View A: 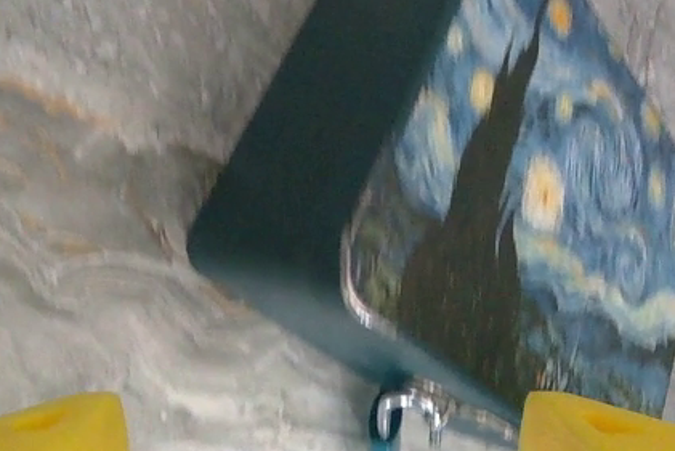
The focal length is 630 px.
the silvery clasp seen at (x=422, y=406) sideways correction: right: 3.2 centimetres
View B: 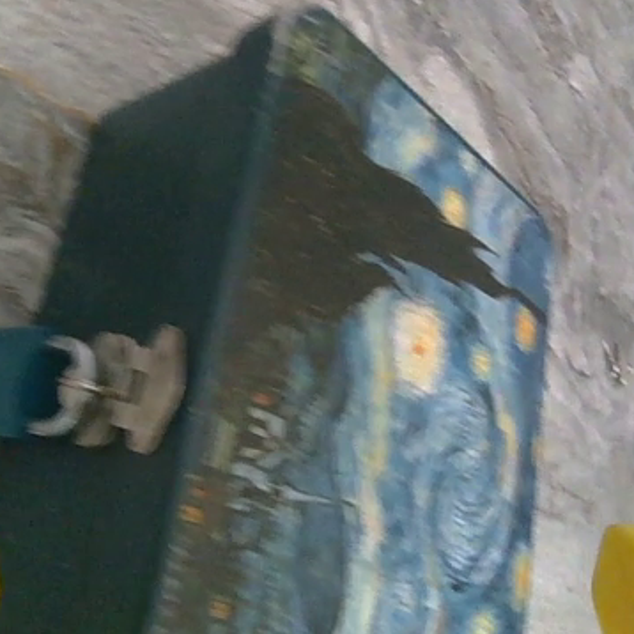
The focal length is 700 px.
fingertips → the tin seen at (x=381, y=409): 6.2 centimetres
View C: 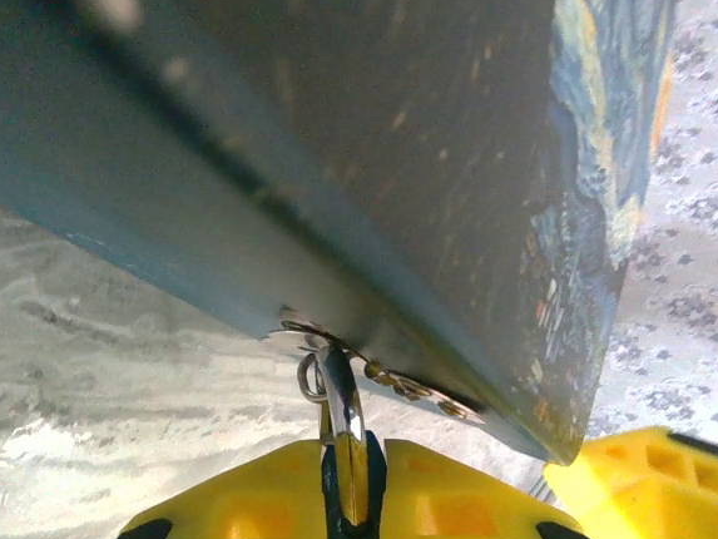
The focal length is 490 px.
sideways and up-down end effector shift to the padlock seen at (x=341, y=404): left: 0.2 centimetres / up: 1.9 centimetres
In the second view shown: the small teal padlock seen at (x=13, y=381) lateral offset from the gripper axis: left: 6.0 centimetres
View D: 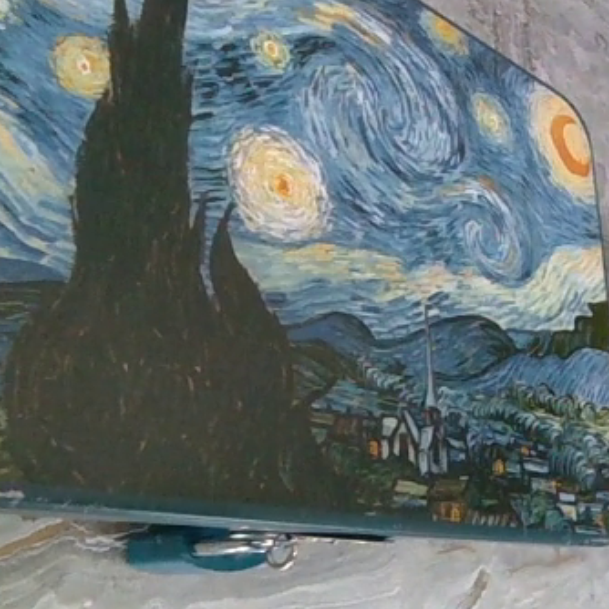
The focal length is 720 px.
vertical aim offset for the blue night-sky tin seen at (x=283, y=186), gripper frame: up: 2.9 centimetres
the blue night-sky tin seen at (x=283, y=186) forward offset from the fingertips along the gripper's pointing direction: 6.1 centimetres
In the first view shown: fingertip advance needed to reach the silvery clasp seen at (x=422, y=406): 8.3 centimetres
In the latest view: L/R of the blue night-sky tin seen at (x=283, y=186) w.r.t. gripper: left
